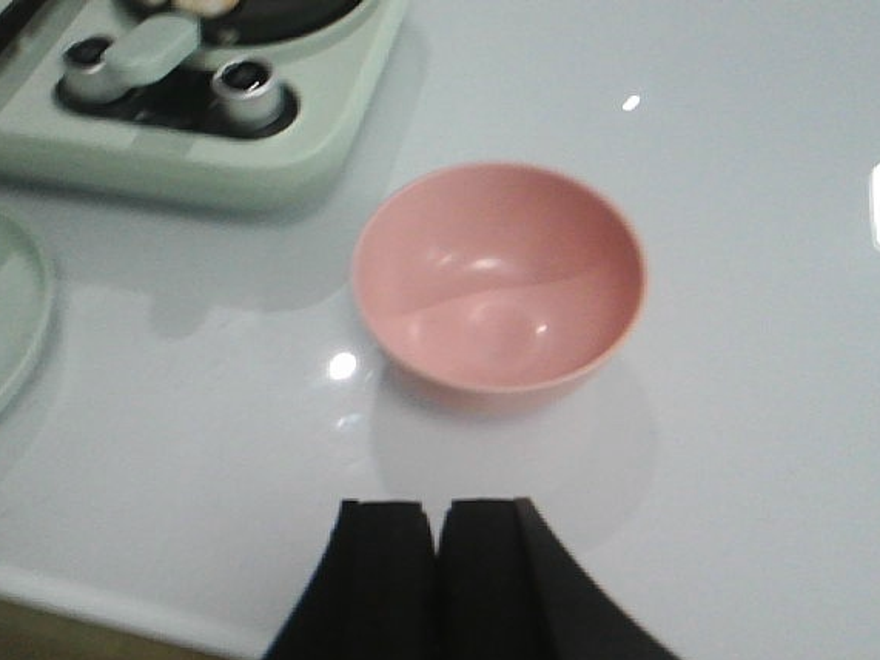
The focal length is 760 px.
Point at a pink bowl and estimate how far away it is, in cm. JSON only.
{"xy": [500, 273], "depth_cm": 39.7}
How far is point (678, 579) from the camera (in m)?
0.323
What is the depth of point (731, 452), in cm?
35.7
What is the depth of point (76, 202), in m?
0.447
